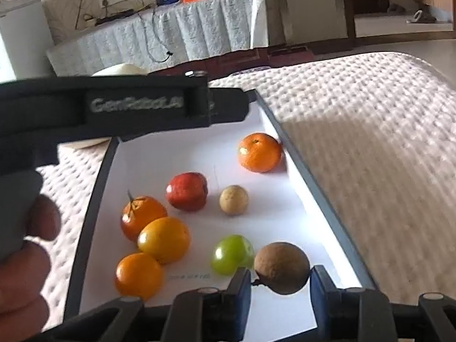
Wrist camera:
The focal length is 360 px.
To grasp the red fruit near (188, 188), the gripper must open about 3.4 cm.
The distance separating the red fruit near (188, 188) and the brown round fruit near (281, 264) is roughly 16.7 cm.
The distance from the camera to the red fruit near (188, 188) comes out to 28.1 cm.
